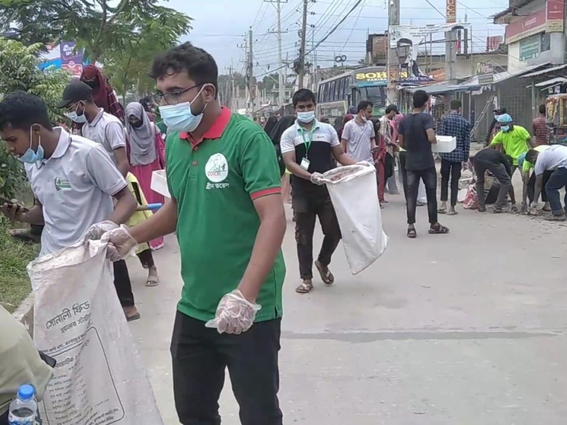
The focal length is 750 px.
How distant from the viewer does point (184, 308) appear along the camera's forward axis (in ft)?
9.14

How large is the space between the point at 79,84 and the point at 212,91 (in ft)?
10.5

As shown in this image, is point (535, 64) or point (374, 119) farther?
point (535, 64)

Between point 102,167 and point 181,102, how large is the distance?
4.56ft

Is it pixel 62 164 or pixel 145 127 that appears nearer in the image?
pixel 62 164

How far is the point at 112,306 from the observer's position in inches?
104

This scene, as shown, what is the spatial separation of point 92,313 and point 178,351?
0.38 meters

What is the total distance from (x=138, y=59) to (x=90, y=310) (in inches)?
512

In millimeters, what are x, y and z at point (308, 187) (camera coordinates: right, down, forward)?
(213, -209, 6341)

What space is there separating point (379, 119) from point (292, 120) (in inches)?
226

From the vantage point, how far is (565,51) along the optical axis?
1113 inches

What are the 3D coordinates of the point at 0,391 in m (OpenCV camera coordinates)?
(-0.71, 0.45, 1.87)

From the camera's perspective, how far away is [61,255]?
2622 millimetres

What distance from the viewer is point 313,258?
8262 millimetres

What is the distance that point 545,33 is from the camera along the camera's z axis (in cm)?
2909

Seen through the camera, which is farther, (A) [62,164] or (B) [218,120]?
(A) [62,164]

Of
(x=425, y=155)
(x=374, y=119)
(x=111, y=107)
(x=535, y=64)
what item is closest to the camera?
(x=111, y=107)

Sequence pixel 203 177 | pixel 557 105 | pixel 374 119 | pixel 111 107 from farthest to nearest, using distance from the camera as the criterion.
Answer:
1. pixel 557 105
2. pixel 374 119
3. pixel 111 107
4. pixel 203 177

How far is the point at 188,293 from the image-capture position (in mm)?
2754

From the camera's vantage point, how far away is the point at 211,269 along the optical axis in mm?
2660

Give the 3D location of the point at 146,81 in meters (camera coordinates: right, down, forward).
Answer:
(-3.89, -3.73, 21.36)

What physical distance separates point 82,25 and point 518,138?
7.43 m

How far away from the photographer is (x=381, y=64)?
2026 inches
